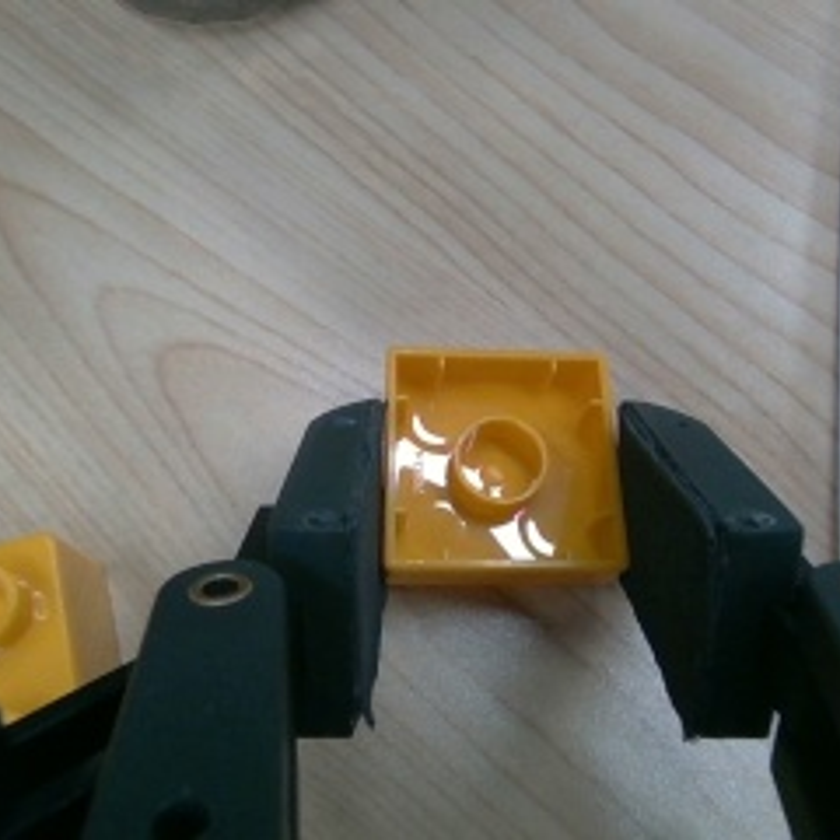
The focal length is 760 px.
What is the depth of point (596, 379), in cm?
9.8
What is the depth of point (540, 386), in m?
0.10
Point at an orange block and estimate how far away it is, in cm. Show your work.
Pixel: (498, 470)
Endpoints: (505, 355), (505, 582)
Size in pixels = 582 - 355 = 227 px
Physical size ≈ 2.9 cm
Distance from the camera = focal length * physical size / size in pixels = 760 * 2.9 / 227 = 9.7 cm
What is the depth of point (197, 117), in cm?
13.9
